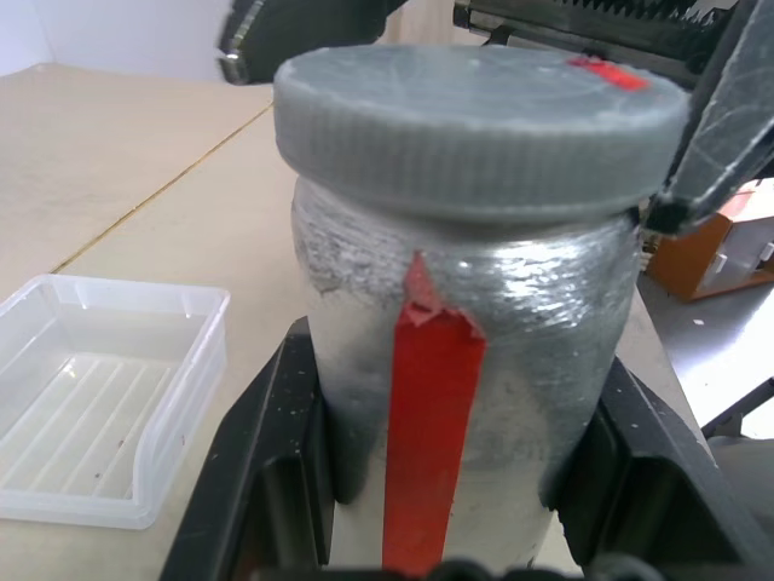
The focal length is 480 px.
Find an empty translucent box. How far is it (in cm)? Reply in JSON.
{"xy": [110, 401], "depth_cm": 22.6}
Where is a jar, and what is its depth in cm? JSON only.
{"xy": [460, 401], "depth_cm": 5.6}
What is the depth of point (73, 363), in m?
0.242
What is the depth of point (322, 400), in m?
0.069
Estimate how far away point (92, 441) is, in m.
0.208
